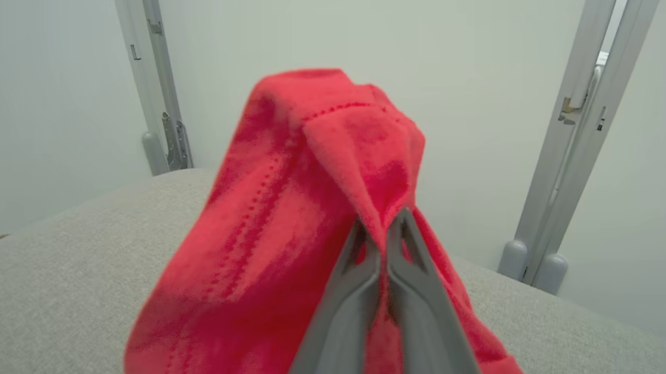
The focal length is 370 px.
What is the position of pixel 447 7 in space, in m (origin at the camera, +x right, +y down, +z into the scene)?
(0.177, -0.278, 0.565)

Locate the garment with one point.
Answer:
[310, 181]

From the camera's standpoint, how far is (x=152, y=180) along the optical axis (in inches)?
22.99

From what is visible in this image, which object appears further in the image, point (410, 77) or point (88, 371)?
point (410, 77)

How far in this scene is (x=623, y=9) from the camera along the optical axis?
17.06 inches

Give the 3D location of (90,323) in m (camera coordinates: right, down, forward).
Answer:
(-0.206, 0.117, 0.334)

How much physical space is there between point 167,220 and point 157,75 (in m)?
0.72

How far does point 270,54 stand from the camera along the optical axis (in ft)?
2.72

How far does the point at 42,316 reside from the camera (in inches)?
13.57

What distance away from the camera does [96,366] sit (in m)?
0.30

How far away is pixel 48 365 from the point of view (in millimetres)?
302

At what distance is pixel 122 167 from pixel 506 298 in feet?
3.23

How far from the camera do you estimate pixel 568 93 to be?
1.664ft

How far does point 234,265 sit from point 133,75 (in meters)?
1.04

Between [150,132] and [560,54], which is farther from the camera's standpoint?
[150,132]

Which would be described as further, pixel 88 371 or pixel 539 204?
pixel 539 204

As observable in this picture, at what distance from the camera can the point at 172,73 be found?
1083 millimetres

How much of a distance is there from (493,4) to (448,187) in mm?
314
